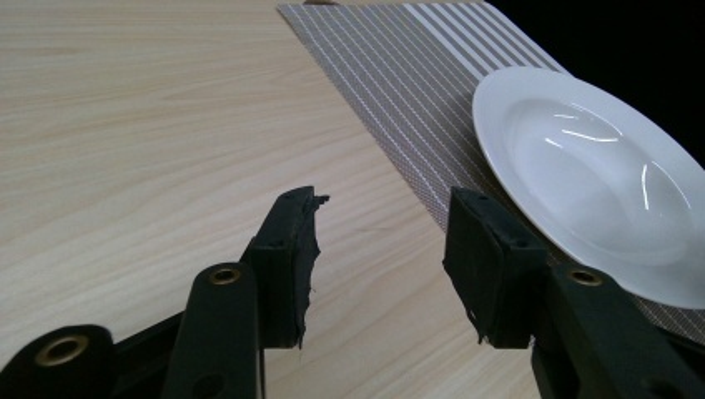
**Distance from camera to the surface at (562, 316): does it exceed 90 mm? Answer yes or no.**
no

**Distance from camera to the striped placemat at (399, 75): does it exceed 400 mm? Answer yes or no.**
no

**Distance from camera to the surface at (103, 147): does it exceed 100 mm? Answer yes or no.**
yes

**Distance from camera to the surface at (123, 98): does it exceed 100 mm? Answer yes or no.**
yes

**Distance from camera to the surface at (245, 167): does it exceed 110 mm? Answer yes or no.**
yes

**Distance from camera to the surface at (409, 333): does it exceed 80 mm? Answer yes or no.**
yes

